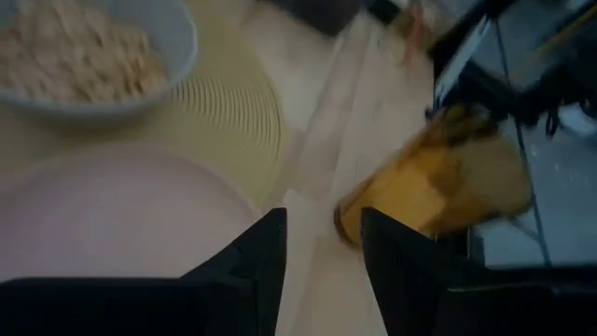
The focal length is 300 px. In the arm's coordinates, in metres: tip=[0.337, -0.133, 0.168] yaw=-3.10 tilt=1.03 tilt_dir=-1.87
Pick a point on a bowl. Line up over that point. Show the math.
Bowl: at (162, 17)
Going straight down, the gripper lands at: (206, 301)
Error right in the picture ≈ -0.097 m
Error up in the picture ≈ 0.226 m
Picture right, in the arm's axes = (cos(yaw), sin(yaw)) = (cos(-3.10), sin(-3.10)) = (-0.999, -0.042)
Picture up, in the arm's axes = (-sin(yaw), cos(yaw)) = (0.042, -0.999)
Move = error right × picture right + error up × picture up = -0.097 × (-0.999, -0.042) + 0.226 × (0.042, -0.999) = (0.106, -0.222) m
New position = tip + move = (0.337, -0.133) + (0.106, -0.222) = (0.443, -0.355) m
Distance to move = √(0.106² + (-0.222)²) = 0.246 m
Lined up before the move (within 0.02 m)? 0.246 ≥ 0.02, so no
